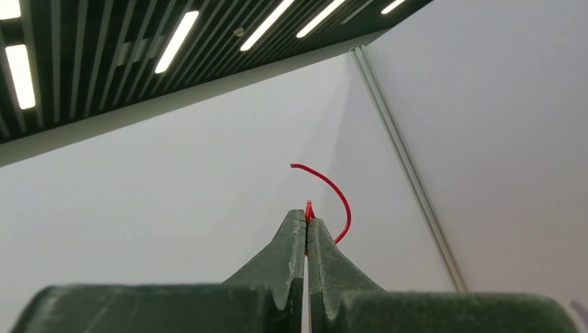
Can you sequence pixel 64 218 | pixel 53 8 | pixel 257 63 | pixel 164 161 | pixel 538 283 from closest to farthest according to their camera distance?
pixel 64 218, pixel 164 161, pixel 538 283, pixel 53 8, pixel 257 63

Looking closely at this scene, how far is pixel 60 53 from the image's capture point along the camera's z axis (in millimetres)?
2978

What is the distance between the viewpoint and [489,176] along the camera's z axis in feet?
3.08

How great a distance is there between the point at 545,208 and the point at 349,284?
96.1 centimetres

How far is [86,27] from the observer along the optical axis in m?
2.84

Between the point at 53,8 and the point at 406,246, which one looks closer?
the point at 406,246

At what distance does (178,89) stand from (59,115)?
1.21 m

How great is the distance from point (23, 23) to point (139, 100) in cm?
191.5

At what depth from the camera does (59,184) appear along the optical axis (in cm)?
68.3

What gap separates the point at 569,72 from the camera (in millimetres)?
733

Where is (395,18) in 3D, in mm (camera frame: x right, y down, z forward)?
(1370, -1989, 5222)

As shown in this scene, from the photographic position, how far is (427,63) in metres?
0.96

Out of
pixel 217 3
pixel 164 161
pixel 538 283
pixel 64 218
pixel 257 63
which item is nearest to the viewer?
pixel 64 218

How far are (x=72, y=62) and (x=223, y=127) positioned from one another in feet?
9.48

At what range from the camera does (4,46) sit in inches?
97.09

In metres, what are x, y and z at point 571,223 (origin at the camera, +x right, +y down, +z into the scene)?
(0.613, 0.126, 0.827)

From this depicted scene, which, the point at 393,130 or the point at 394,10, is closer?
the point at 393,130

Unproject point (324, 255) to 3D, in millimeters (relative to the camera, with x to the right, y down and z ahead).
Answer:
(8, 23, 100)

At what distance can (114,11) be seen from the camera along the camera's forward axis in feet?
9.28

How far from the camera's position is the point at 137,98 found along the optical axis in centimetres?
425.9

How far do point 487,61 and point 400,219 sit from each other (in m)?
0.46

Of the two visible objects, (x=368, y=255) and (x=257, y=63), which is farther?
(x=257, y=63)

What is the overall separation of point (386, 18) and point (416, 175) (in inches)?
178.75
